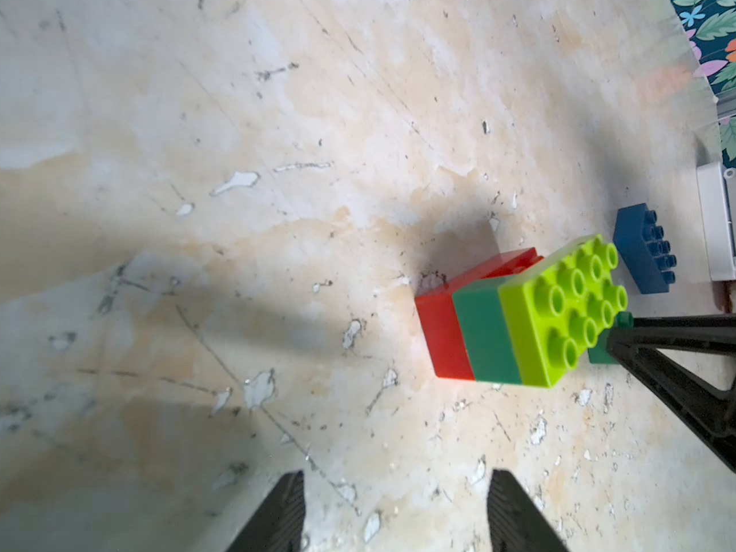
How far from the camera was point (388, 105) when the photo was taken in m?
0.152

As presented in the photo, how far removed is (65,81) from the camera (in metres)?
0.094

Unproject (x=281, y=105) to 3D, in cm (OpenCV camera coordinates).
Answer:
(-2.7, -5.1, 12.5)

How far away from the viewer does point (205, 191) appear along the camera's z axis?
0.108 meters

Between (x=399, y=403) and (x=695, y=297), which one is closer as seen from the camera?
(x=399, y=403)

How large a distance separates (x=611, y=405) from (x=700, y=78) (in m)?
0.600

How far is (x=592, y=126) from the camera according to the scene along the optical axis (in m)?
0.274

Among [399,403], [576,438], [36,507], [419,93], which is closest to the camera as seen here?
[36,507]

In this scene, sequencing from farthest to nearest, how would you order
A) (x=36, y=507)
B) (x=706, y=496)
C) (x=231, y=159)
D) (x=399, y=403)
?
(x=706, y=496), (x=399, y=403), (x=231, y=159), (x=36, y=507)

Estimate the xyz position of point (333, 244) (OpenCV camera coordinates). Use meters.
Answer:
(-0.011, -0.010, 0.130)

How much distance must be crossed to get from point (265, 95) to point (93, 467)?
101 mm

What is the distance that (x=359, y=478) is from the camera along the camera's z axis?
4.94 inches

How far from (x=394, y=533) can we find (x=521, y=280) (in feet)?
0.299

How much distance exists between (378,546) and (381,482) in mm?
18

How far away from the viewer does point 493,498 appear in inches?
3.38

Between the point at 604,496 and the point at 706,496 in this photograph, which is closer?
the point at 604,496

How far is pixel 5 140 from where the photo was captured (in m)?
0.087

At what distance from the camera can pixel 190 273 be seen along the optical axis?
0.342ft

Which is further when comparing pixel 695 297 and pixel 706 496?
pixel 695 297

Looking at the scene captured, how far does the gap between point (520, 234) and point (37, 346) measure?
0.622ft

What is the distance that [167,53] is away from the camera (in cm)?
10.7

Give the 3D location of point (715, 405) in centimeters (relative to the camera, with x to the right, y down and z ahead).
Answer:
(17.5, 6.1, 17.7)

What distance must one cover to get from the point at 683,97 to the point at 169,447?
654 millimetres
